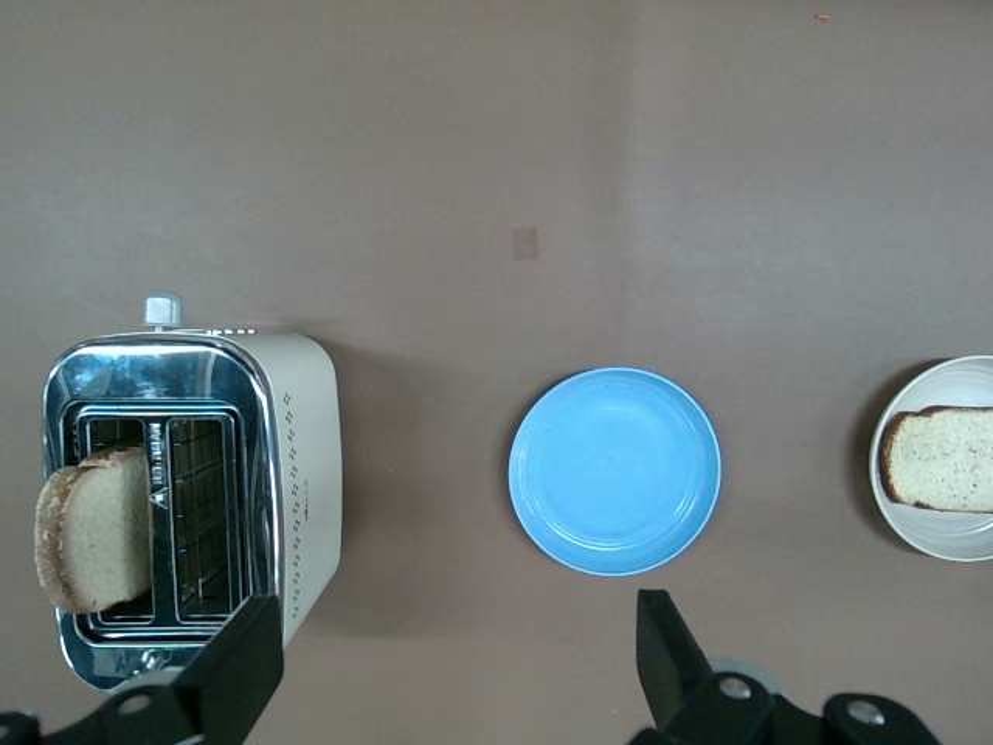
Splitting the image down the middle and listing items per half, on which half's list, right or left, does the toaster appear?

left

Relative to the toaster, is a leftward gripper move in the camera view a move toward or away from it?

toward

